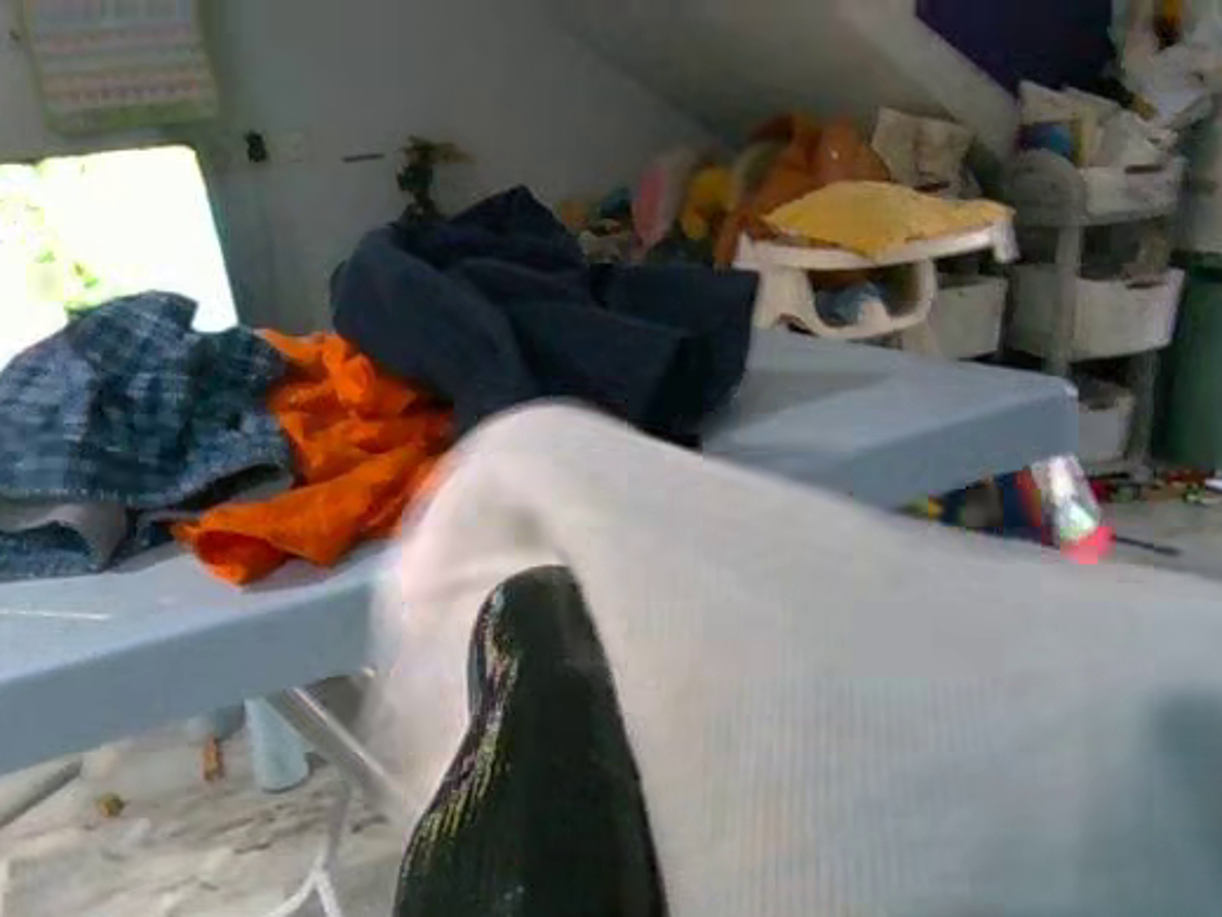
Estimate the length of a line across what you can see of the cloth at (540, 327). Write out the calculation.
Physical span: about 22.1 cm
Edge pixels: (352, 257), (726, 397)
Span in the image = sqrt((726 - 352)^2 + (397 - 257)^2) = 399 px
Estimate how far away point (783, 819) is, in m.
0.06
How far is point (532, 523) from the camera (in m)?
0.09
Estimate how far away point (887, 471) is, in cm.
51.8
